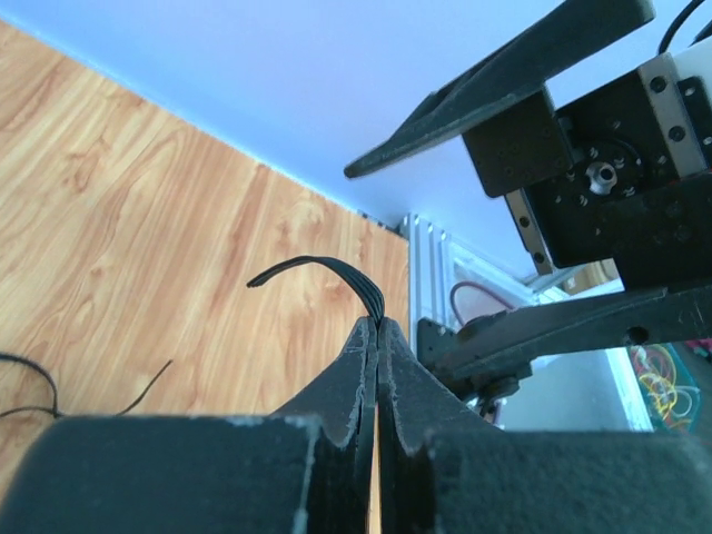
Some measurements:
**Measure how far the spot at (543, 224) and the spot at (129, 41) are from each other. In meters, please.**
0.62 m

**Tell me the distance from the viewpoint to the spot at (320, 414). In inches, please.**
3 in

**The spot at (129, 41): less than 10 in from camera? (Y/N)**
N

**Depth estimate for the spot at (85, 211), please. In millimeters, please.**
485 mm

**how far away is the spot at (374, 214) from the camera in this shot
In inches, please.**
33 in

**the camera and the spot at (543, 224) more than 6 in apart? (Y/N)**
Y

